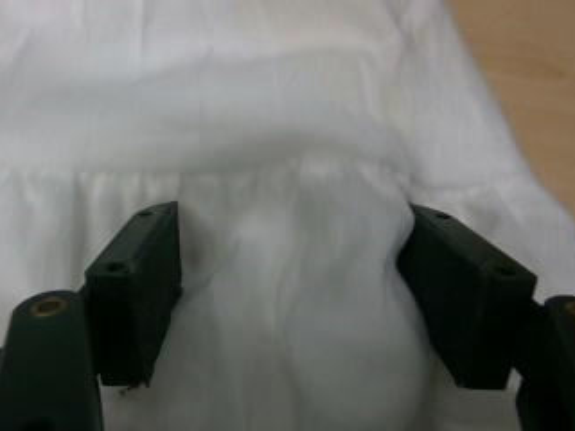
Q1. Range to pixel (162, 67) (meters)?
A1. 0.140 meters

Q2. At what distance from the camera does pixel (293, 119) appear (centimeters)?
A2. 12.3 centimeters

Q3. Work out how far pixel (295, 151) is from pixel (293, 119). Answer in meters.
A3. 0.011 meters

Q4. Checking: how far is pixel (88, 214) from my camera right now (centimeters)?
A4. 10.9 centimeters

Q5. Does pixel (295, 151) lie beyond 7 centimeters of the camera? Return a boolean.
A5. true

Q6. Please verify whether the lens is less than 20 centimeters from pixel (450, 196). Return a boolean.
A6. true

